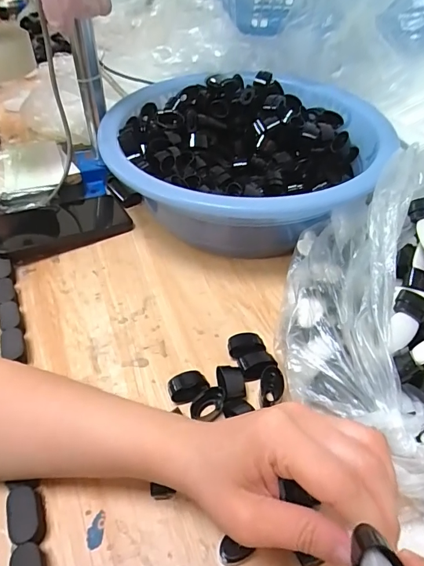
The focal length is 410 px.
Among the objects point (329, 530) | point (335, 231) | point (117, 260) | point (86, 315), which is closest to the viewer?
point (329, 530)

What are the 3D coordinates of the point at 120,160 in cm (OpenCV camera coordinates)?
(-9.9, -13.3, 44.6)

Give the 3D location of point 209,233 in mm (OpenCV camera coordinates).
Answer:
(-2, -54, 452)

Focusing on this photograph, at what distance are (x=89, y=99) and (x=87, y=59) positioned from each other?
0.075 m

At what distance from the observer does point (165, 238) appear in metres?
0.523

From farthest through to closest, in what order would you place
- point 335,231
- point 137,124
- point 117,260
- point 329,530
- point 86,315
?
1. point 137,124
2. point 117,260
3. point 86,315
4. point 335,231
5. point 329,530

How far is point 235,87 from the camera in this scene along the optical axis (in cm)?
62.2

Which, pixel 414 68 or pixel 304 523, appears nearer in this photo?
pixel 304 523

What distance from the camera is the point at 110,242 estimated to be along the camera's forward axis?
51.9 cm

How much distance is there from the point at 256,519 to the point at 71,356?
25.3cm

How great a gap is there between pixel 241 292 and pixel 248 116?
285 millimetres

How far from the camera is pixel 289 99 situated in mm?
600

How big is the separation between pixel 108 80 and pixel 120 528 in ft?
1.742

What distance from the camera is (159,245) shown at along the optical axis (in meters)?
0.515

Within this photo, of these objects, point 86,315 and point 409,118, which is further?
point 409,118

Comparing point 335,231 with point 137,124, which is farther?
point 137,124

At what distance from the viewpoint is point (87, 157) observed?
0.587 meters

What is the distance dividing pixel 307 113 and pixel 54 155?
1.249 ft

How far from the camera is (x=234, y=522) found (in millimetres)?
203

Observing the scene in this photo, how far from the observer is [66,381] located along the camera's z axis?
0.292m

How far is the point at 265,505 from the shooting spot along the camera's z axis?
0.199m

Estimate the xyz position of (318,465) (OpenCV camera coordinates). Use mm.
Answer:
(48, 82, 184)

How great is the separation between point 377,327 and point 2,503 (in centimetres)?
30.7
